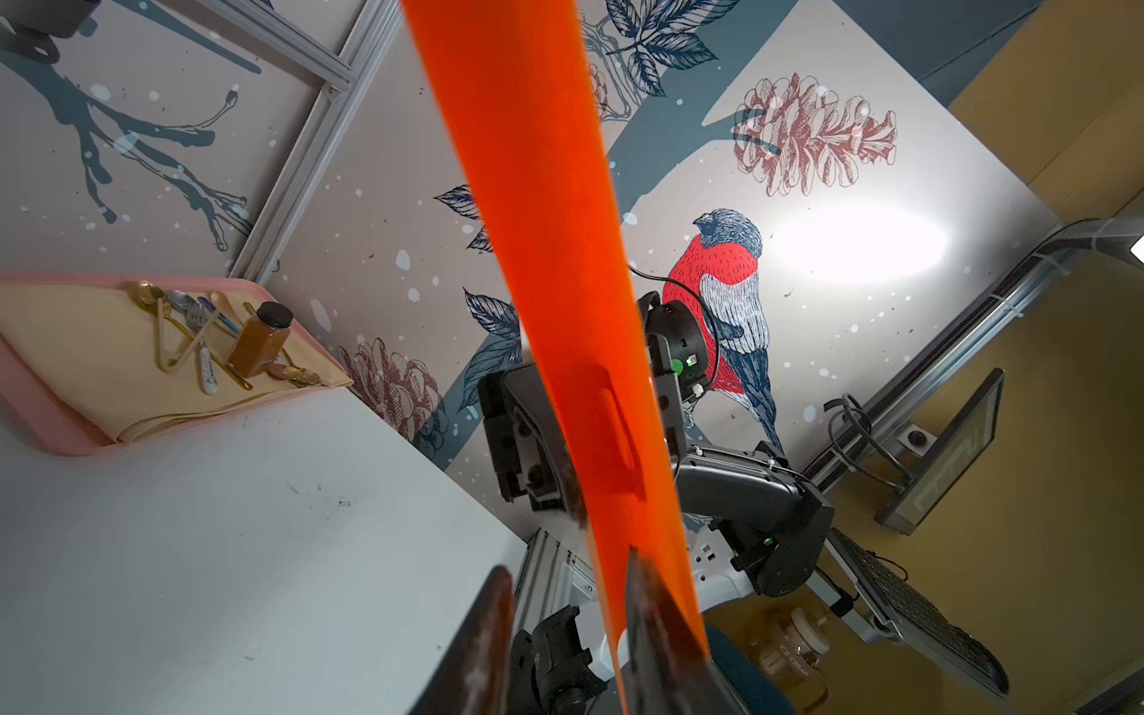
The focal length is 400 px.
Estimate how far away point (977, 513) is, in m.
0.736
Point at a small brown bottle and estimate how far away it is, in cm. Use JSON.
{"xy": [264, 336], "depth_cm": 58.3}
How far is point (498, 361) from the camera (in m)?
0.757
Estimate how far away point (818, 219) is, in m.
0.640
